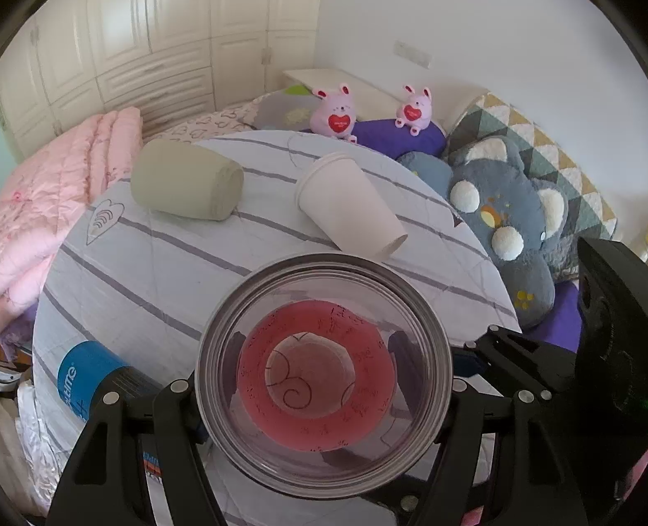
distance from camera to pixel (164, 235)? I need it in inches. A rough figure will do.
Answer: 9 in
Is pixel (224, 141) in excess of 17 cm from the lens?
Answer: yep
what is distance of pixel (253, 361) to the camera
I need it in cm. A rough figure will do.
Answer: 8 cm
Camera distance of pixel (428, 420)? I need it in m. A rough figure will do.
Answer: 0.07 m
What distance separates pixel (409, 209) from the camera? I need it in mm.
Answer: 286 mm
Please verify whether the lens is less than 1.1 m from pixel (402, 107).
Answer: yep
